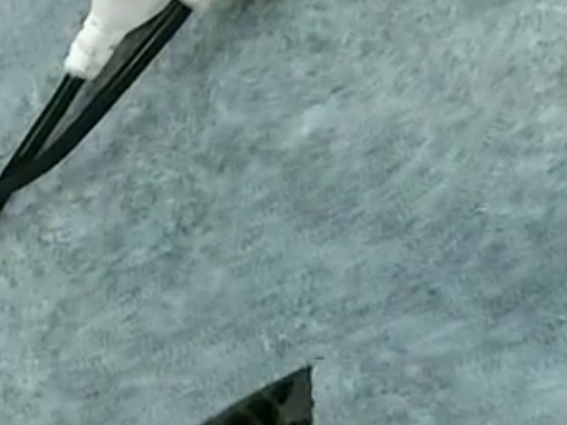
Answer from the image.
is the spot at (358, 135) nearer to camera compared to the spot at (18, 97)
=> Yes
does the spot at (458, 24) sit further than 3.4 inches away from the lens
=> Yes
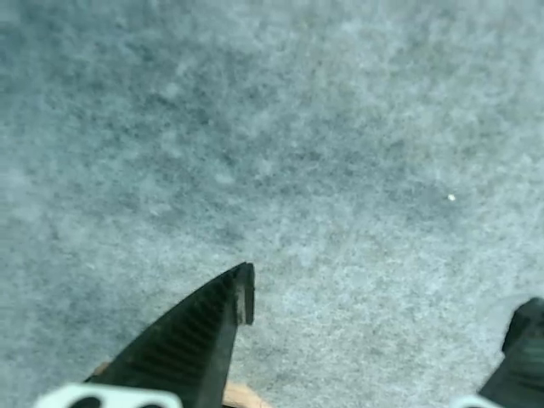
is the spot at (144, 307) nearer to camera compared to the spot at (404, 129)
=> No
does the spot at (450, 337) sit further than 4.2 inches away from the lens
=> Yes
